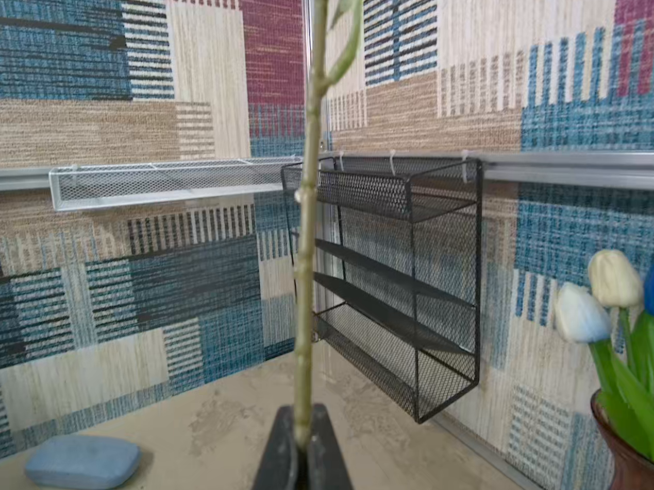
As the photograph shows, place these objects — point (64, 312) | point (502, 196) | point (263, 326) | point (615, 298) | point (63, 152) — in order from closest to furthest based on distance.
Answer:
point (615, 298), point (502, 196), point (63, 152), point (64, 312), point (263, 326)

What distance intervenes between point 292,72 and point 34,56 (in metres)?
0.45

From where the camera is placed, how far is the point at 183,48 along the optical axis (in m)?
0.59

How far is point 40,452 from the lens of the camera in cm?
47.3

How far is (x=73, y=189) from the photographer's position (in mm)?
478

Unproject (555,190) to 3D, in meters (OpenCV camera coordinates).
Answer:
(0.263, -0.060, 0.423)

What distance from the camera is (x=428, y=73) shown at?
51.8 centimetres

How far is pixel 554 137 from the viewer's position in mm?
408

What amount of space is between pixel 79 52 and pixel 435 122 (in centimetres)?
56.6

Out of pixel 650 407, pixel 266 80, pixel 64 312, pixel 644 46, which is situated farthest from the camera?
pixel 266 80

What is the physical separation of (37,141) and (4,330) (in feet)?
0.95

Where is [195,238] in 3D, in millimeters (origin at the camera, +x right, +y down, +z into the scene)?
(-264, -14, 675)

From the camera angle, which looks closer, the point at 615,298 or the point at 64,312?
the point at 615,298

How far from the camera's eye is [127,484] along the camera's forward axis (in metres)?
0.47

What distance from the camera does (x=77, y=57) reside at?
0.51 meters

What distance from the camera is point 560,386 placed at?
18.13 inches

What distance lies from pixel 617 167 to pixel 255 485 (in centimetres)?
40.2

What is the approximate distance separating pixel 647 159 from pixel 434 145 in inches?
10.30

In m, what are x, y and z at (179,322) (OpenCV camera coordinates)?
(-0.302, 0.147, 0.690)

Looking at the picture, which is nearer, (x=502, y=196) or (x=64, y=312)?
(x=502, y=196)

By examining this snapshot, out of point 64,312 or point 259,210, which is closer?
point 64,312

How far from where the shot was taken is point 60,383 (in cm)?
59.2

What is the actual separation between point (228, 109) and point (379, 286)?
44.0cm
